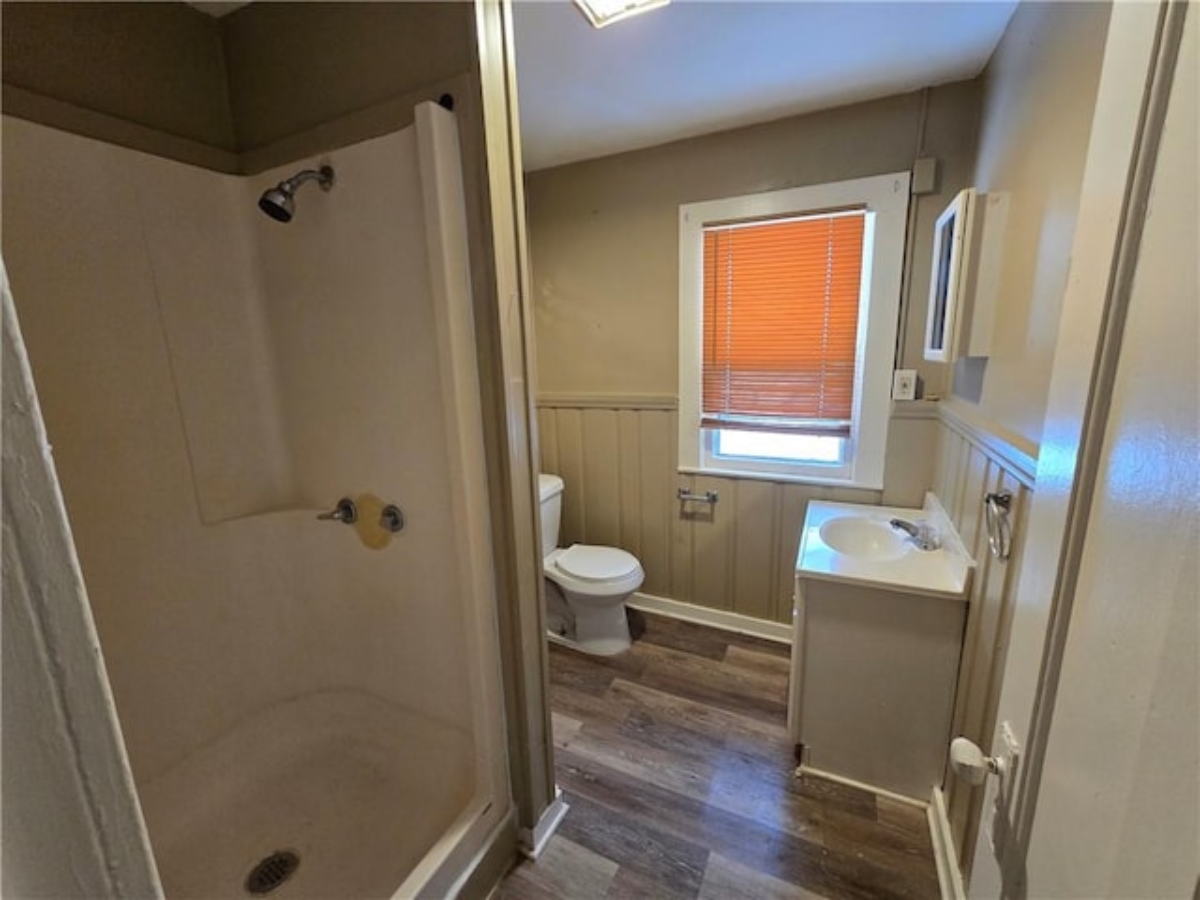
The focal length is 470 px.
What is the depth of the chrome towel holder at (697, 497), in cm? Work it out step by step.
Opposite edges: (676, 494), (718, 497)
Real size ≈ 20.1 cm
Size in the image = √((718 − 676)² + (497 − 494)²) = 42 px
Depth = focal length × real size ÷ size in the image = 470 × 20.1 ÷ 42 = 224.9 cm
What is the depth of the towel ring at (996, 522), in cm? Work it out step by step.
Opposite edges: (1003, 491), (1000, 560)
Real size ≈ 15.5 cm
Size in the image = √((1003 − 1000)² + (560 − 491)²) = 69 px
Depth = focal length × real size ÷ size in the image = 470 × 15.5 ÷ 69 = 105.6 cm
